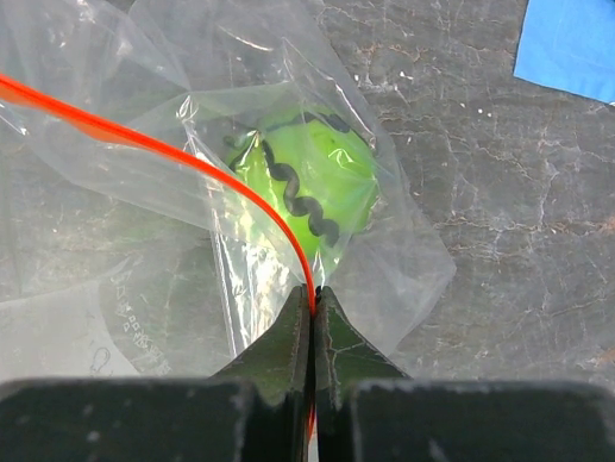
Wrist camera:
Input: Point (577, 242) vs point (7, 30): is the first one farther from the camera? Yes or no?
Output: Yes
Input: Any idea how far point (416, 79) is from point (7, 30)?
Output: About 248 millimetres
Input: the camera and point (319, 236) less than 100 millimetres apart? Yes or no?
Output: No
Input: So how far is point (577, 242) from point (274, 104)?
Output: About 239 millimetres
